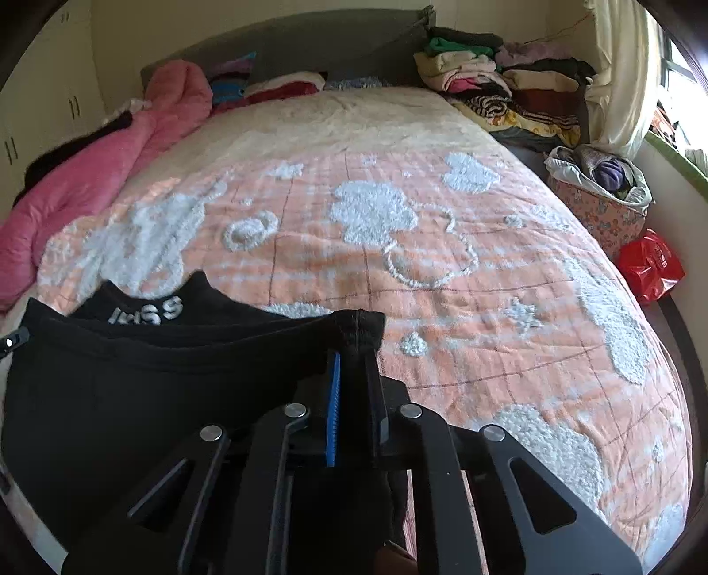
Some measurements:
[request] Need depth of the orange bedspread at (354, 266) from the camera. Report lengths in mm. Tell me briefly.
[reply] About 221 mm from the camera.
[request] Out of the spot at (451, 388) and the spot at (244, 160), which is closer in? Tell me briefly.
[reply] Closer: the spot at (451, 388)
[request] For the spot at (552, 124) and the spot at (232, 403), whose distance to the camera is larger? Answer in a sentence.
[reply] It would be the spot at (552, 124).
[request] i need the depth for the spot at (232, 211)
Report lengths in mm. Answer in a sentence.
[reply] The camera is 307 mm from the spot at (232, 211).
